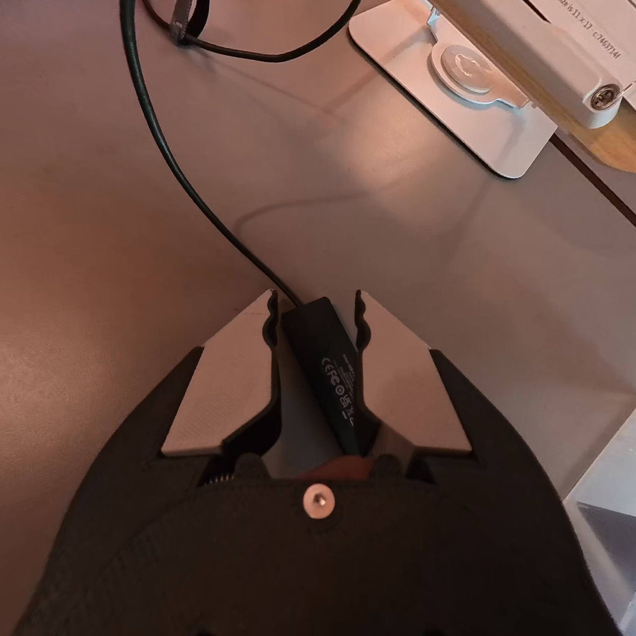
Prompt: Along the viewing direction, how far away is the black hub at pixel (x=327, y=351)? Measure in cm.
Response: 15.3 centimeters

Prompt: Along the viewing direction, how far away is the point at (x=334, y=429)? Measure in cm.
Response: 14.5 centimeters

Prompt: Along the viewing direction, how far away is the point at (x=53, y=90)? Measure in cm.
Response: 16.3 centimeters

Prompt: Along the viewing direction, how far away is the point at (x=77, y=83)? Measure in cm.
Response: 16.9 centimeters

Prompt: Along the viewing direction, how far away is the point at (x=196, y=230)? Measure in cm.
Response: 16.2 centimeters

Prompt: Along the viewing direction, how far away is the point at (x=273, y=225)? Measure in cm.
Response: 17.7 centimeters

